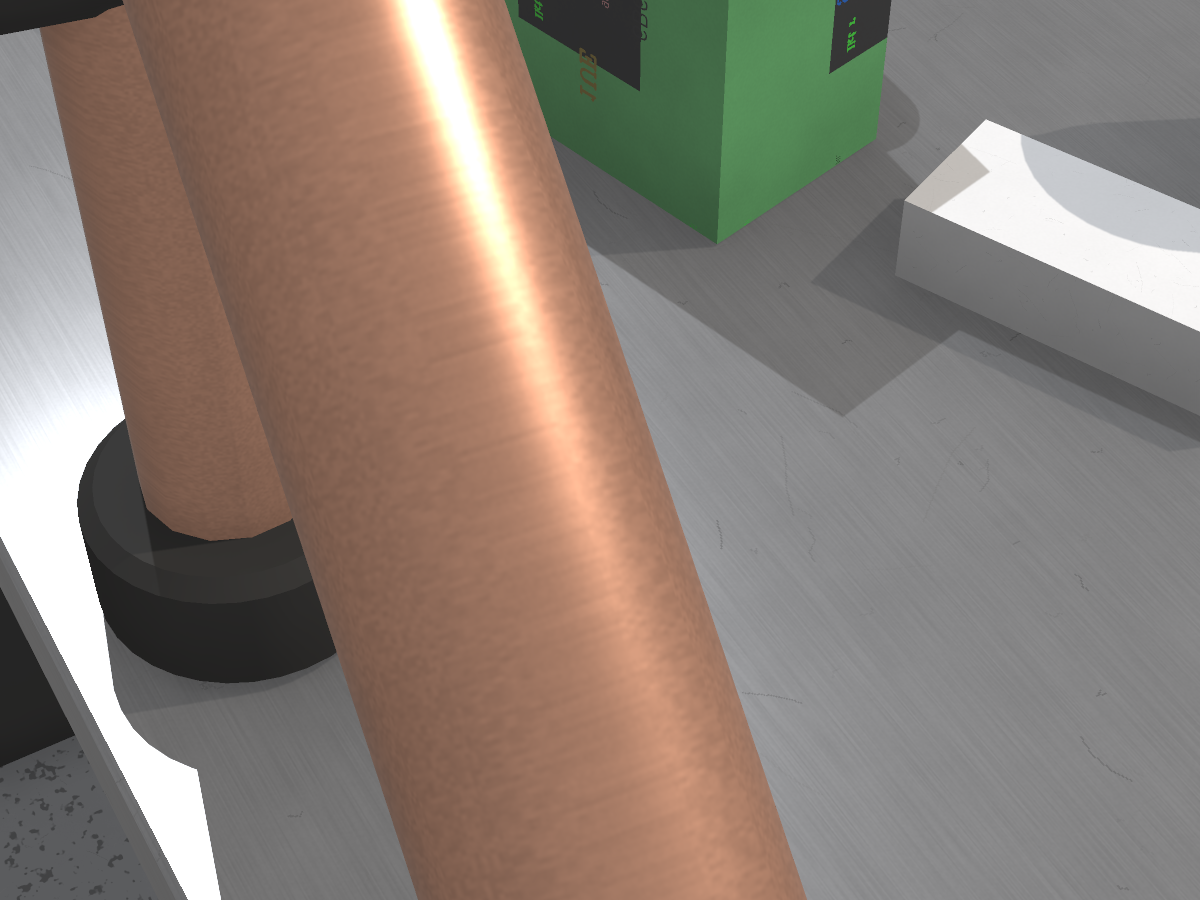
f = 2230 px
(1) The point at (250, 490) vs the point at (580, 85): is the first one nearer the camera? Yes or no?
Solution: Yes
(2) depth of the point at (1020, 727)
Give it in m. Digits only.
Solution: 0.485
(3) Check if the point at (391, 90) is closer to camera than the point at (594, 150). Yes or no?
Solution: Yes
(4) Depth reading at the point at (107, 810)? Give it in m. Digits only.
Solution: 1.387
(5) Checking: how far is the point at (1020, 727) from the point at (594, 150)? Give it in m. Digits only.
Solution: 0.214
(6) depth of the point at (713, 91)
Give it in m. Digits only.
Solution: 0.561
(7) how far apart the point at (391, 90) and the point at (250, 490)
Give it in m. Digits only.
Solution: 0.250
